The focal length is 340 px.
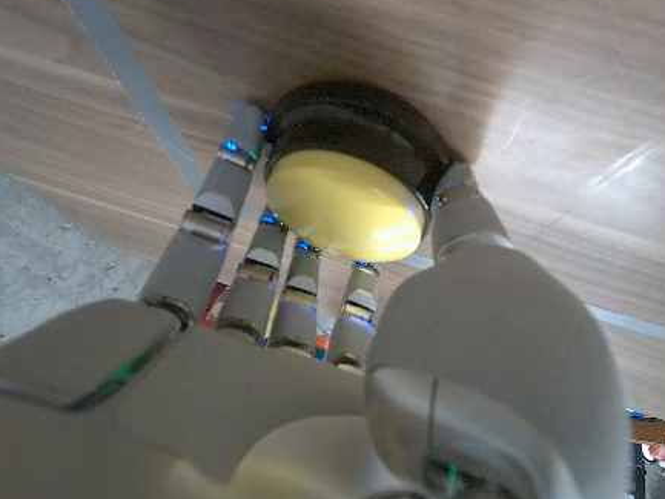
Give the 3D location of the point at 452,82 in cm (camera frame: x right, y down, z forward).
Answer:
(4.1, -5.3, 11.5)

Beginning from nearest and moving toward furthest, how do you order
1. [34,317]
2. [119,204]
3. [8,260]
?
[119,204] < [8,260] < [34,317]

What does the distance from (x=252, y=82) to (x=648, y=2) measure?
12.9cm

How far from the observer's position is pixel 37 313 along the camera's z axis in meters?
0.435

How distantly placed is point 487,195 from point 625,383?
33.6 centimetres

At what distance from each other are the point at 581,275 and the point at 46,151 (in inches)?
14.93

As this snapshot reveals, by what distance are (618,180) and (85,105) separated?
263mm

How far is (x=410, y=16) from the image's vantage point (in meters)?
0.102

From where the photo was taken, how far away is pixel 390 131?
0.120 meters

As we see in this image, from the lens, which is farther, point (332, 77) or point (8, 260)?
point (8, 260)

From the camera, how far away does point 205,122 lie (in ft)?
0.591

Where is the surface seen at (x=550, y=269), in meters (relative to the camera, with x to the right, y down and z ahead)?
(0.131, 0.011, 0.194)

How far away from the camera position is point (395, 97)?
4.83 inches

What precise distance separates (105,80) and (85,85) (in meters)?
0.018

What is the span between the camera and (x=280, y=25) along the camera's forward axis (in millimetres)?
120

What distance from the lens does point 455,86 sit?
11.6cm

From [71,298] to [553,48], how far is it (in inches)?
22.42

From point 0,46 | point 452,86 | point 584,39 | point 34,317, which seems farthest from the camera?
point 34,317

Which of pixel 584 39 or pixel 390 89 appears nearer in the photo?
pixel 584 39

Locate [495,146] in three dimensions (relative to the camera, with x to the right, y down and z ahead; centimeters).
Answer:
(6.5, -3.8, 13.2)

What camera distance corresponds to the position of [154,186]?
10.61 inches

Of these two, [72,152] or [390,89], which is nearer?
[390,89]

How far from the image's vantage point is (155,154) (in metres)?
0.226
